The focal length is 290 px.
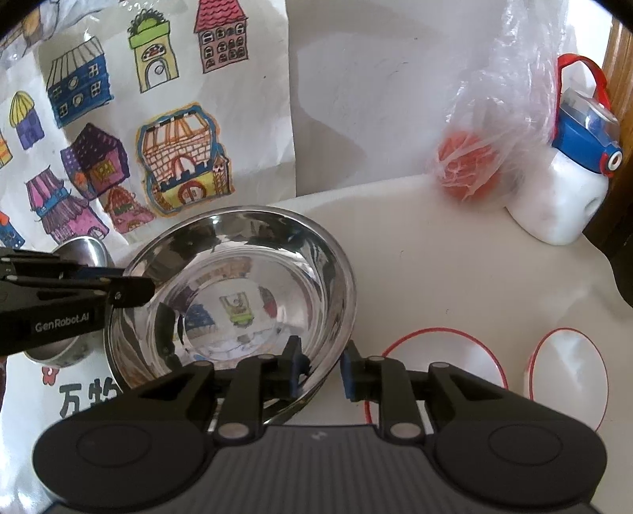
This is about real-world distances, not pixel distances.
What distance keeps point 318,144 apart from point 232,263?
14.0 centimetres

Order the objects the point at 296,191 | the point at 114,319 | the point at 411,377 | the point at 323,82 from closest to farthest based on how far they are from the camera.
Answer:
1. the point at 411,377
2. the point at 114,319
3. the point at 323,82
4. the point at 296,191

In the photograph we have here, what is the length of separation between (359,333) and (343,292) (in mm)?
64

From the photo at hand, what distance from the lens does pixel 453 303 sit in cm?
21.4

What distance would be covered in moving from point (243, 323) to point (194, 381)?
113mm

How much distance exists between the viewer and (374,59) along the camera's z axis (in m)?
0.20

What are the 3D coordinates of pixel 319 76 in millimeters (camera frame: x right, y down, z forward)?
(-1, -162, 200)

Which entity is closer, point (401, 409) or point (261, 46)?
point (401, 409)

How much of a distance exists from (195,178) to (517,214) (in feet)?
1.04

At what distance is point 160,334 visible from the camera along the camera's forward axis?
0.559 ft

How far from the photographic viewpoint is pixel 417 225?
0.856 ft

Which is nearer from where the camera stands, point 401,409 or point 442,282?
point 401,409

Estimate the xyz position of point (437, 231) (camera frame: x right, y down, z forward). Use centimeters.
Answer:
(11.0, -4.1, 25.6)

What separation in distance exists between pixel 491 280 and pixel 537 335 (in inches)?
2.53

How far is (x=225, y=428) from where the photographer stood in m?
0.06

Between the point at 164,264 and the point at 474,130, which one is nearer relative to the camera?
the point at 164,264

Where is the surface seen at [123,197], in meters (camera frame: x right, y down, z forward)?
(-0.182, -0.072, 0.221)

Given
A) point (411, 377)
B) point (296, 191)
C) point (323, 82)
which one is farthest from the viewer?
point (296, 191)

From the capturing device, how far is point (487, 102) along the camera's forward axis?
0.18m

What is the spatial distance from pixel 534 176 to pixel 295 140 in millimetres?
226

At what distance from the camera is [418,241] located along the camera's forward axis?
250 mm

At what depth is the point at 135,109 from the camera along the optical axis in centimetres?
16.7

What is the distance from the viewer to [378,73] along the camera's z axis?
0.678ft
